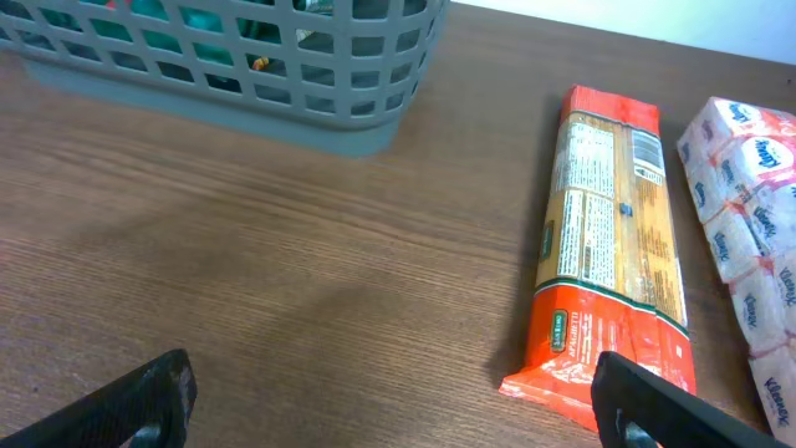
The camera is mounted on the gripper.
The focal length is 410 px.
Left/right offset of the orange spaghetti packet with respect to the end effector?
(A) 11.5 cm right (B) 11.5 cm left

A

